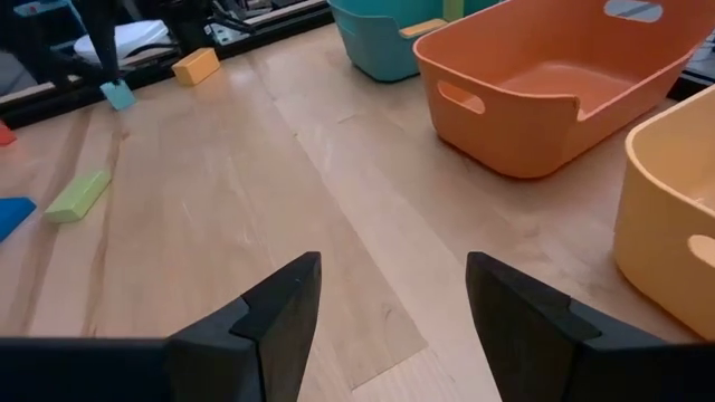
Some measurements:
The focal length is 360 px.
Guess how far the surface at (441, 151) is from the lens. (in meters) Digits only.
0.316

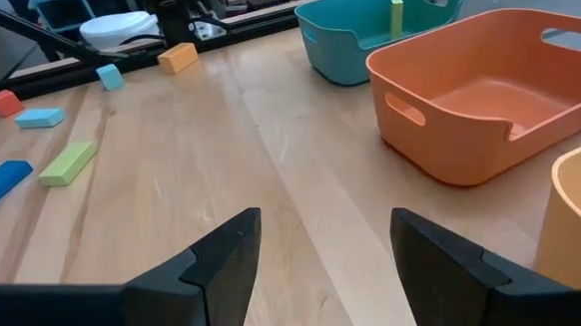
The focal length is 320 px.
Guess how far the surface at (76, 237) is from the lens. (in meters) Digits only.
0.290

